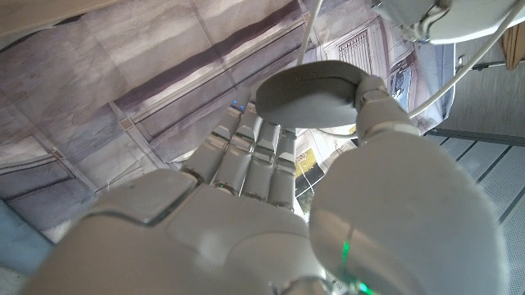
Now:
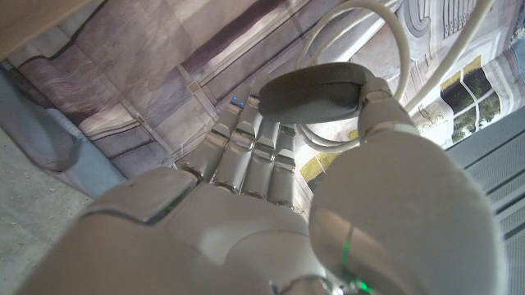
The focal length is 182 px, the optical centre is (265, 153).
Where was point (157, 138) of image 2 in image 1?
[78, 174]
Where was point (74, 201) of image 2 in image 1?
out of view
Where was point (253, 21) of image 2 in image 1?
[190, 71]
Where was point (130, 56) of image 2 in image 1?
[53, 89]
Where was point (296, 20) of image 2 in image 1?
[229, 74]
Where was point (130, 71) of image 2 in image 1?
[50, 104]
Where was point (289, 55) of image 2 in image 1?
[224, 101]
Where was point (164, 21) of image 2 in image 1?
[97, 62]
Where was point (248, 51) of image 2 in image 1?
[186, 94]
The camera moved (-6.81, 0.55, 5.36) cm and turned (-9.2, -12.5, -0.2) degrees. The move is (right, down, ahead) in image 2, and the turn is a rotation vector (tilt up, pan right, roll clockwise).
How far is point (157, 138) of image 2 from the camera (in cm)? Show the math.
Same point in image 1: (78, 174)
Lens distortion: small
Without the rotation = (78, 174) rotated by (9.2, 12.5, 0.2) degrees = (146, 143)
Shift in x = 146 - 157 = -11 px
Pixels from centre = 146 - 265 = -119 px
Depth = (focal length * move right - pixels from centre * move ahead) / shift = (182 * (-6.81) - (-119) * 5.36) / (-11) = (-1239.42 - (-637.84)) / (-11) = -601.58 / (-11) = 54.7 cm
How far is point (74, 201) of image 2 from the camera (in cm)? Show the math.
Same point in image 1: out of view, so can't triangulate
Depth ~ 43.4 cm
